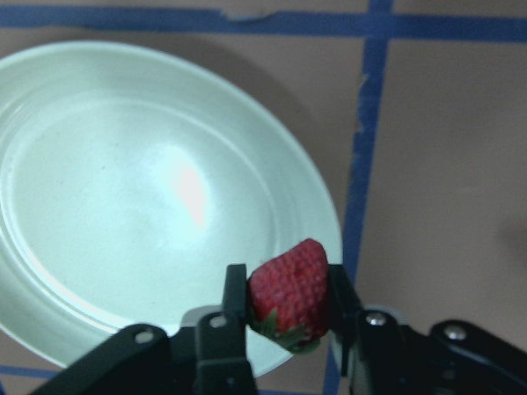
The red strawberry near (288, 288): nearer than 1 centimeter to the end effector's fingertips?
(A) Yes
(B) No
(B)
